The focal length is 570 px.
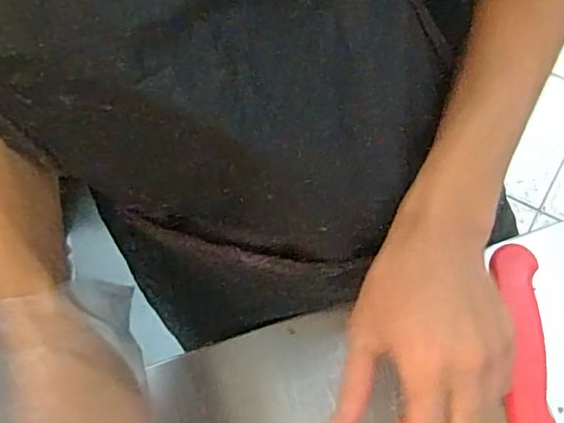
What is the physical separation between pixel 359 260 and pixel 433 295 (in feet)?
0.21

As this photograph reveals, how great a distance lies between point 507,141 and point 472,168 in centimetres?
2.8

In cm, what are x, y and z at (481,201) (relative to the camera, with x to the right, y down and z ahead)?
(11.9, -0.6, 31.5)

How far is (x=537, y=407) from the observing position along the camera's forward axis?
13.70 inches

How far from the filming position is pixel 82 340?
0.34 metres

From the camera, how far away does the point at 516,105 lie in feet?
1.04

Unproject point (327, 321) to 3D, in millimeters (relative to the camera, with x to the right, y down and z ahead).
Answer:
(40, 80, 430)

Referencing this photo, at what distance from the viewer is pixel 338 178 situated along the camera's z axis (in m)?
0.32

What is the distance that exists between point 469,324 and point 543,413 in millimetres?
115

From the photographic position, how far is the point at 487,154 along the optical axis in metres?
0.32

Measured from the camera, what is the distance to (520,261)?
1.241ft

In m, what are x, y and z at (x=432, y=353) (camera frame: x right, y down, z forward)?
(0.079, 0.071, 0.281)

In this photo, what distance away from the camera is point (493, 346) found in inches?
11.24

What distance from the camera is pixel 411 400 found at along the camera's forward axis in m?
0.29

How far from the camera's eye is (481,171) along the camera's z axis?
0.32 m

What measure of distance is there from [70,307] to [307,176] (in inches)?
5.71
